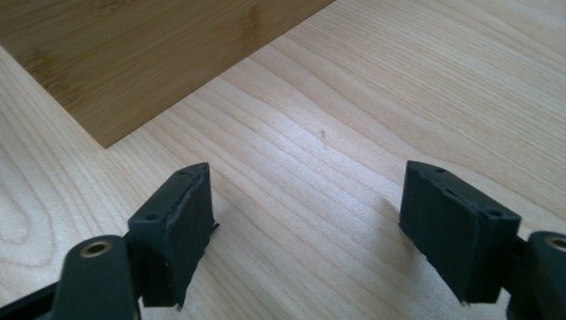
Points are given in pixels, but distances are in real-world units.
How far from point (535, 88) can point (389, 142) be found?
8.1 cm

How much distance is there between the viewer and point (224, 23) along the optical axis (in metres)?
0.124

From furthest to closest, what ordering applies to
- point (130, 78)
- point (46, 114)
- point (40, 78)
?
point (46, 114)
point (130, 78)
point (40, 78)

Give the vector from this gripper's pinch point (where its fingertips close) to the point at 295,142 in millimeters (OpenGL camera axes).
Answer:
(-3, 14, -8)

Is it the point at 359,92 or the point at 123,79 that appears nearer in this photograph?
the point at 123,79

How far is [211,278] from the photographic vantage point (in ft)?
0.309

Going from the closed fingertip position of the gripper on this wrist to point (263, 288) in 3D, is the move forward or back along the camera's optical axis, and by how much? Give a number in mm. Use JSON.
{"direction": "back", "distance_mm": 20}

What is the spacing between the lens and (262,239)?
0.329 feet

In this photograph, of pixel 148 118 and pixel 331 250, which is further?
pixel 148 118

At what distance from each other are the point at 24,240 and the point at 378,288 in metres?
0.121

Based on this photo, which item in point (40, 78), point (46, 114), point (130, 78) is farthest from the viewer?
point (46, 114)

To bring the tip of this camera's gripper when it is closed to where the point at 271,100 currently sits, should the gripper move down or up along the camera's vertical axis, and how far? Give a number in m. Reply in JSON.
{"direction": "up", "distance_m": 0.034}

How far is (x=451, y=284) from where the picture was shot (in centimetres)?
6.7

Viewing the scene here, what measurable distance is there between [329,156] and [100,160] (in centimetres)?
9.2

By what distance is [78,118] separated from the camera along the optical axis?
0.102 meters

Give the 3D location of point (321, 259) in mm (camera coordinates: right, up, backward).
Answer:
(13, -33, -97)

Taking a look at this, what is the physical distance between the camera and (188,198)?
70 mm

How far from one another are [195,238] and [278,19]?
0.118m

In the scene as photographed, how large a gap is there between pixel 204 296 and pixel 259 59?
0.360 ft

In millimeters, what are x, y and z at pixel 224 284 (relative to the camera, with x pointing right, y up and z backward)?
(-19, -40, -93)

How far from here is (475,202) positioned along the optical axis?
6.4 cm

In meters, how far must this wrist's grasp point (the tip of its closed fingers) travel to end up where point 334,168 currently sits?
0.012

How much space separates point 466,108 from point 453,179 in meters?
0.073

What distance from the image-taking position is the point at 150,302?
62mm

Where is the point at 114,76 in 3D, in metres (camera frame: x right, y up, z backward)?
(-0.060, 0.030, -0.102)

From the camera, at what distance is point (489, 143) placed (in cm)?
12.0
